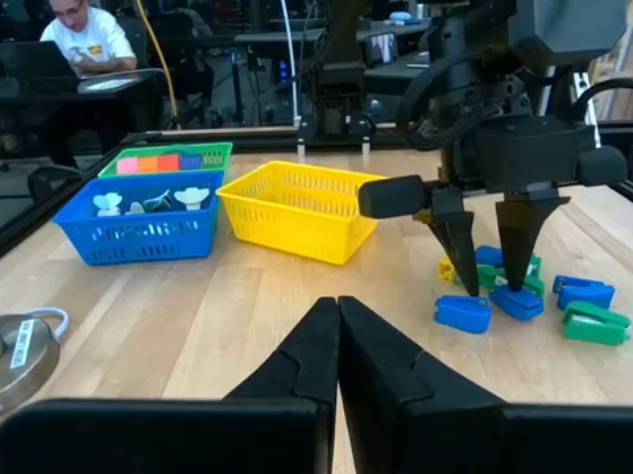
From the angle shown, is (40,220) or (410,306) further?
(40,220)

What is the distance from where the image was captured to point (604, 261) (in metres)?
0.398

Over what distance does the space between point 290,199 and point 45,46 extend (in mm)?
2116

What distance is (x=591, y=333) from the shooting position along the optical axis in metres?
0.306

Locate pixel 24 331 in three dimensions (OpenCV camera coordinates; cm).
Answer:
(-21.3, 6.9, 29.6)

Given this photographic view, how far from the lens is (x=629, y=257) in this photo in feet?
1.326

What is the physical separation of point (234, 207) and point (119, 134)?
206.3cm

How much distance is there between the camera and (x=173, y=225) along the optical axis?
0.396m

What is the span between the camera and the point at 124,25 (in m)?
2.288

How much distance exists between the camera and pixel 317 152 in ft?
2.373

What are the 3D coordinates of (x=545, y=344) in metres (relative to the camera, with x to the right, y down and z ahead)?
(0.160, 0.076, 0.306)

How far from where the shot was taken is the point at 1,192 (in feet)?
10.377

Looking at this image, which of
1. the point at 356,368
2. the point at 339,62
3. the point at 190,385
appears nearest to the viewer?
the point at 356,368

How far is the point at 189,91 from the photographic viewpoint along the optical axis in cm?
287.7

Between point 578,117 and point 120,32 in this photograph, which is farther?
point 120,32

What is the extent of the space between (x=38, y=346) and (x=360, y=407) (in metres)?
0.292

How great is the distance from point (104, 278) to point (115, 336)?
94 millimetres
